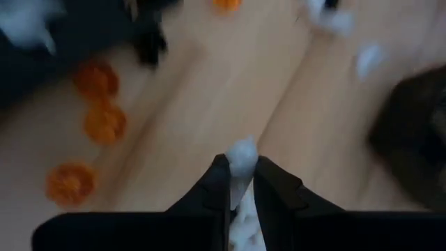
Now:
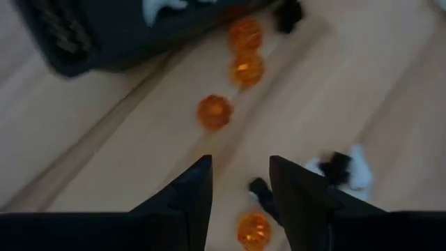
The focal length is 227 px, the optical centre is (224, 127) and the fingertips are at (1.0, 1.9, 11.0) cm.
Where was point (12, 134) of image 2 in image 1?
out of view
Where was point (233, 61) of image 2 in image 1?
[87, 115]
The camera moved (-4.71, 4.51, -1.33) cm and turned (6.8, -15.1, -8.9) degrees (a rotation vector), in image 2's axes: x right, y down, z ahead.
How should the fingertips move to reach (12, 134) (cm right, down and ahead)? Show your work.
In image 1: out of view, so can't triangulate
Depth ≈ 13.2 cm
Right of the camera ≈ -12.5 cm
Down from the camera ≈ 0.4 cm
Offset = (right, down, depth) - fingertips = (-12.5, 0.4, 13.2) - (1.0, 1.9, 11.0) = (-13.5, -1.5, 2.2) cm
Between the fingers? no
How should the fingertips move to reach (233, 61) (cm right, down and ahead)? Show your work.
In image 1: (87, 115)
Lens distortion: small
With the camera's turn undone = (87, 115) rotated by (-6.8, 15.1, 8.9) degrees = (160, 127)
Disparity in x = 160 - 233 = -73 px
Pixels from centre = 160 - 224 = -64 px
Depth = (focal length * move right - pixels from centre * move ahead) / disparity = (227 * (-4.71) - (-64) * (-1.33)) / (-73) = (-1069.17 - 85.12) / (-73) = -1154.29 / (-73) = 15.8 cm
Right of the camera = (x - centre x) * depth / focal length = (233 - 224) * 15.8 / 227 = 0.6 cm
Down from the camera = (y - centre y) * depth / focal length = (61 - 127) * 15.8 / 227 = -4.6 cm
Offset = (right, down, depth) - fingertips = (0.6, -4.6, 15.8) - (1.0, 1.9, 11.0) = (-0.4, -6.5, 4.8) cm
Between the fingers? no
